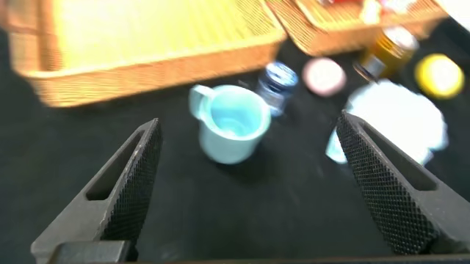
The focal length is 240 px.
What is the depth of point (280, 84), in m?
0.34
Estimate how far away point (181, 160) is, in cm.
34.2
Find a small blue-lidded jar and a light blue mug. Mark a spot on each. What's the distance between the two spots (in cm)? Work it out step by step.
Small blue-lidded jar: at (277, 81), depth ≈ 34.4 cm
Light blue mug: at (230, 109), depth ≈ 34.1 cm
Offset in the image plane ≈ 8.0 cm
Depth offset = 34.4 − 34.1 = 0.3 cm
Distance = √(offset in the image plane² + depth offset²) = √(8.0² + 0.3²) = 8.0 cm
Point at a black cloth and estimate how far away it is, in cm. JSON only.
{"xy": [272, 207], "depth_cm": 32.8}
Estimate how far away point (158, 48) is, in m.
0.44
